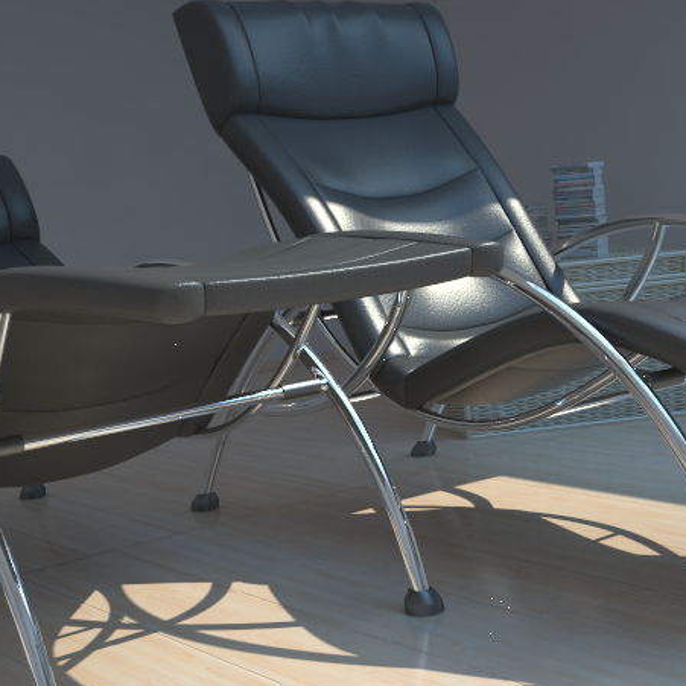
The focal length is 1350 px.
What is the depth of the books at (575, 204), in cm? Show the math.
Endpoints: (577, 164), (583, 258)
Real size ≈ 30.2 cm
Apparent size = √((583 − 577)² + (258 − 164)²) = 94 px
Distance from the camera = focal length × real size / apparent size = 1350 × 30.2 / 94 = 433.7 cm
